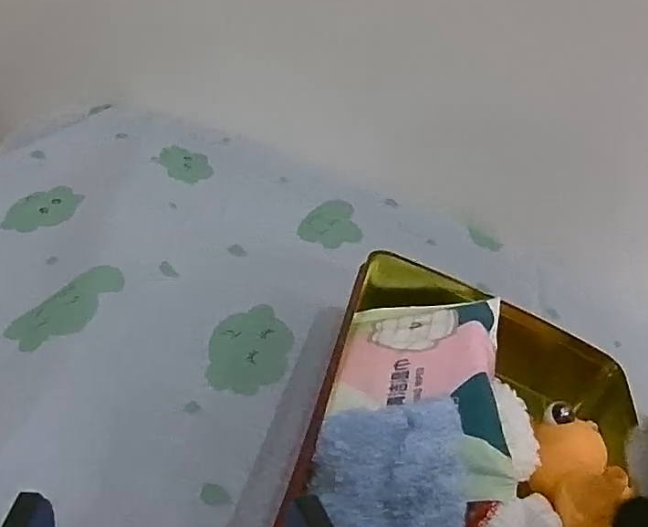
Prompt: Give a pixel on the pink packet, and its distance along the optical axis in meters.
Response: (405, 369), 0.251 m

Prompt: Looking at this photo, what's the depth of the surface at (282, 133) in meters? Just the number.
Response: 0.511

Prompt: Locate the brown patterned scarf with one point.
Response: Not in this picture

Prompt: Along the viewing direction, how far away is the surface at (302, 387) in meters? Just the number.
Response: 0.283

Prompt: How far does the camera sit from the tray at (396, 282) in meters? Just the number.
Response: 0.323

